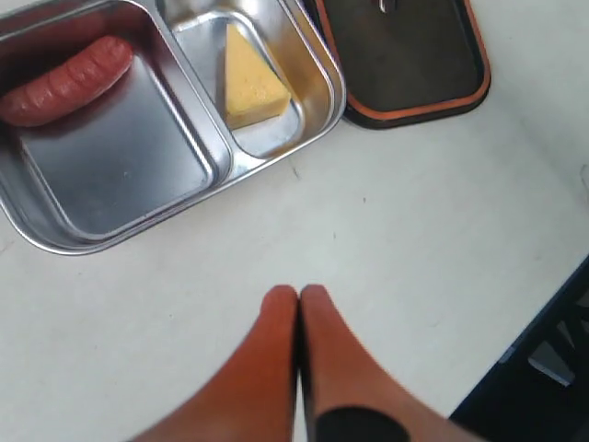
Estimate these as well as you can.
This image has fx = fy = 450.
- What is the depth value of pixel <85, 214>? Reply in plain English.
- The z-distance from the camera to pixel <85, 214> is 32.1 cm.
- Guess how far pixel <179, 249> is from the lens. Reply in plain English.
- The scene depth at pixel <179, 249> is 33.5 cm.
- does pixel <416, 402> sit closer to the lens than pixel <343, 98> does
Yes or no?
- yes
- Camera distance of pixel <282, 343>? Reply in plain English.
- The photo places pixel <282, 343> at a depth of 8.7 cm.
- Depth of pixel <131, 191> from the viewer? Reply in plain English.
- As far as I can tell, pixel <131, 191> is 33.0 cm from the camera.
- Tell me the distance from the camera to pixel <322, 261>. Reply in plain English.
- In this image, the depth of pixel <322, 261> is roughly 35.8 cm.
